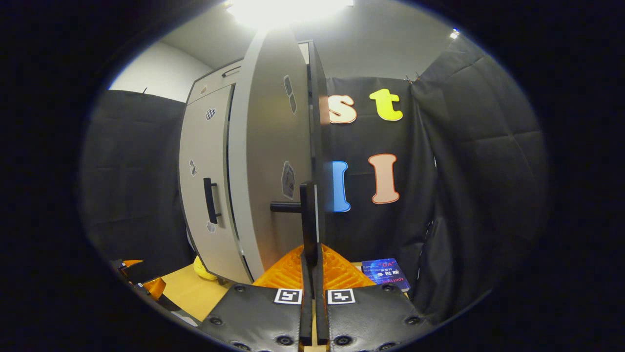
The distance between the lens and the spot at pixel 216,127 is 5 inches.
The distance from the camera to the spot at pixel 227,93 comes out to 5 inches.
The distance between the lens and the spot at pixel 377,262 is 7 inches.
